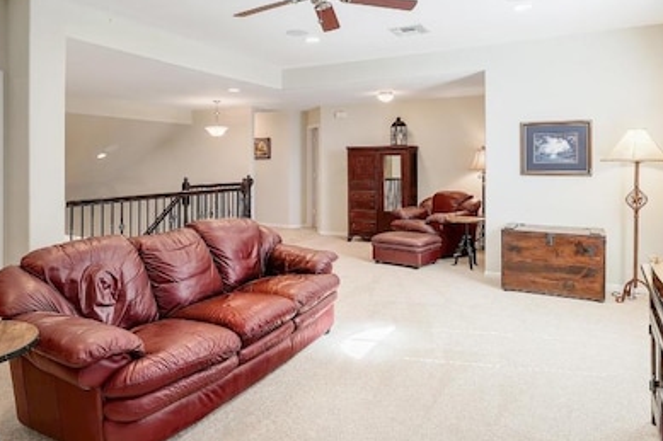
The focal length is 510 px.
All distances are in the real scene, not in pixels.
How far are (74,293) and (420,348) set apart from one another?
7.74ft

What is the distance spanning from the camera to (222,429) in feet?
8.58

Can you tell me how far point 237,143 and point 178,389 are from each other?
26.0ft

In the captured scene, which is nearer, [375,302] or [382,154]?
[375,302]

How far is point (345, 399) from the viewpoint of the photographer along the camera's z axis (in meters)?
2.97

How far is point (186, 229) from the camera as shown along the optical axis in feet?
12.3

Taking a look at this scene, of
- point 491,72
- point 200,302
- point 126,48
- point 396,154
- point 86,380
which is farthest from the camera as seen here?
point 396,154

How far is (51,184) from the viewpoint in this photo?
414 centimetres

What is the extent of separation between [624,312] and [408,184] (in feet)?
14.2

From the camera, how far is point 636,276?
5.20 metres

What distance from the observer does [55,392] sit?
2.36 m

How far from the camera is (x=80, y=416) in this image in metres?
2.27

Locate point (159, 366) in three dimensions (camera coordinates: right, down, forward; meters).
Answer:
(-0.77, 0.65, 2.29)

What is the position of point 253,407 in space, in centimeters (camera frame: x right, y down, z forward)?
(-44, 103, 285)

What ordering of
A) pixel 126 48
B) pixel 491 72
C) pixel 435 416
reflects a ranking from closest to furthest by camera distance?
pixel 435 416 → pixel 126 48 → pixel 491 72

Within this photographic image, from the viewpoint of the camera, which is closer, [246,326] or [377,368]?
[246,326]

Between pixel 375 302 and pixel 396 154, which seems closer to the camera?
pixel 375 302

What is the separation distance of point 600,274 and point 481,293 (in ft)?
3.69

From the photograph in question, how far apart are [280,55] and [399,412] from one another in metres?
4.88

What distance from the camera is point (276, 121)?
1037 centimetres

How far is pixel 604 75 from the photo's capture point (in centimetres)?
534

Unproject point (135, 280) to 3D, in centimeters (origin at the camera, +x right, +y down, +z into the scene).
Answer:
(-118, 36, 306)

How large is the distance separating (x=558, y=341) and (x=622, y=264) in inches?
78.8
